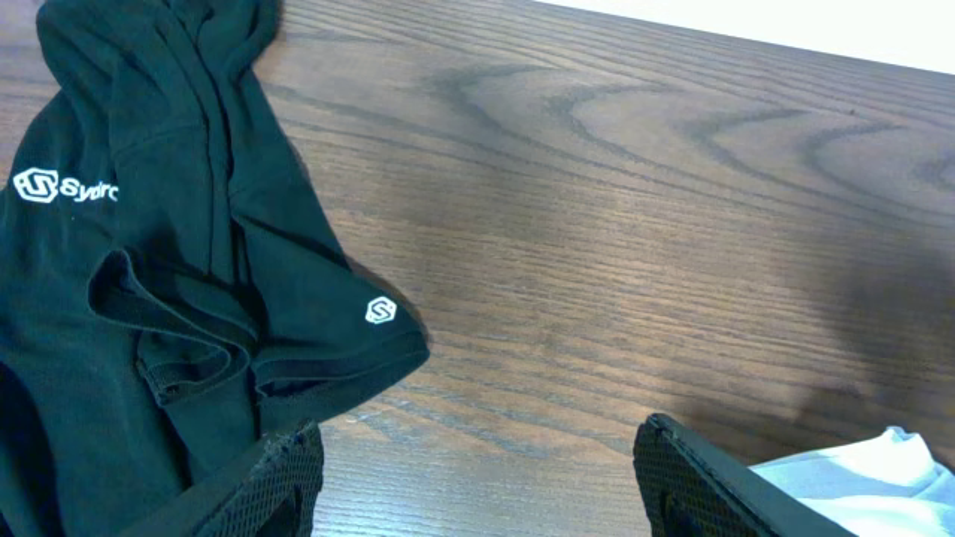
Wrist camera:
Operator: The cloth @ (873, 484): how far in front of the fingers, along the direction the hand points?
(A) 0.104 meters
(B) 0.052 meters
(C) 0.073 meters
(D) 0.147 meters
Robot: (D)
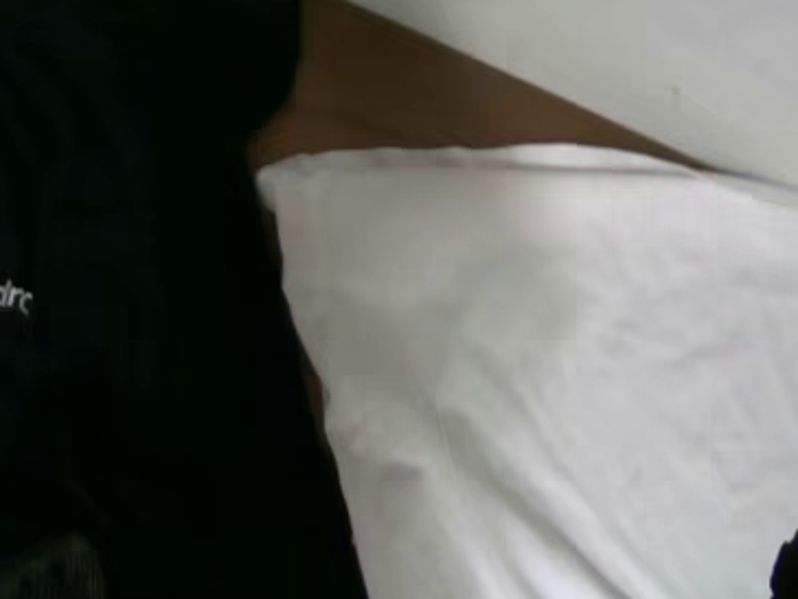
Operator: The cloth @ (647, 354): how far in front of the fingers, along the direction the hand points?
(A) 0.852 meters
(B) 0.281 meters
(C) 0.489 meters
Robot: (B)
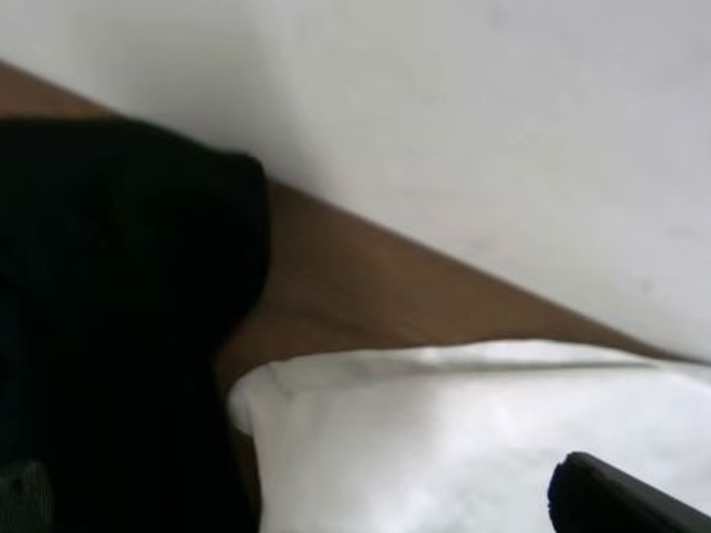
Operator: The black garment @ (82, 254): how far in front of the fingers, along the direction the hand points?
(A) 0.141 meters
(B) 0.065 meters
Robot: (A)
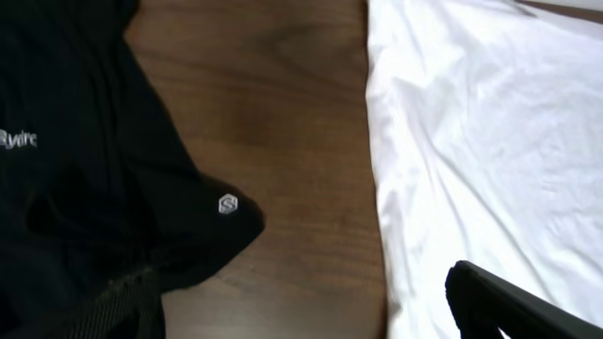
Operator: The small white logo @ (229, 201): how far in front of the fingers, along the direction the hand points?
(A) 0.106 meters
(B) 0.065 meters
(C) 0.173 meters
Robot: (C)
